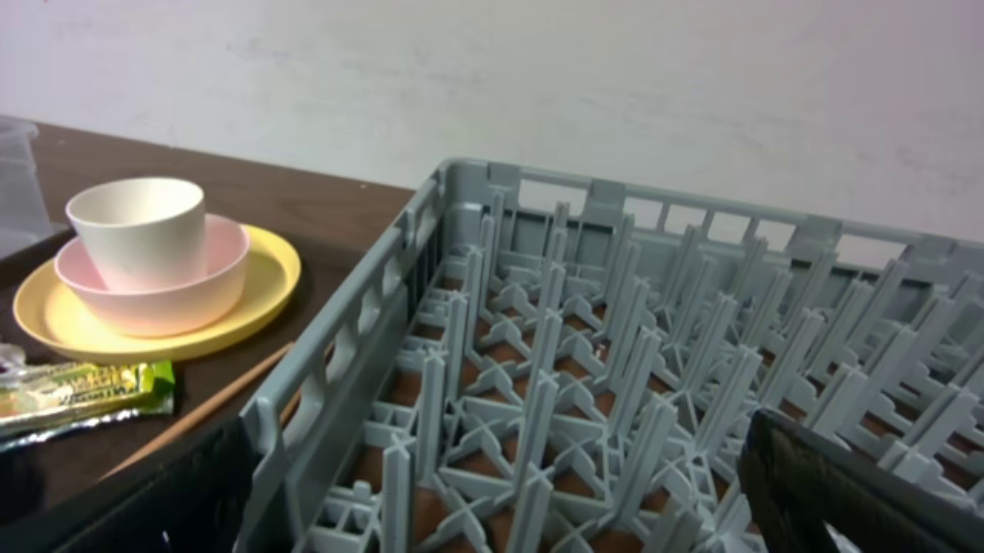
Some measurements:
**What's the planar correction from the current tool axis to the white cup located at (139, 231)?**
Left 21.2 cm, down 2.9 cm

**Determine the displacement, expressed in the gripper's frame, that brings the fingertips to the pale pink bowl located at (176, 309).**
Left 20.8 cm, down 8.6 cm, forward 21.6 cm

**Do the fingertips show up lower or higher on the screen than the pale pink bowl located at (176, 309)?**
Lower

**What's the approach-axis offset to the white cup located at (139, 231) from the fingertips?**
20.9 cm

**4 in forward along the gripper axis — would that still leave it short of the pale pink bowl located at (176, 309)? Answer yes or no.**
Yes

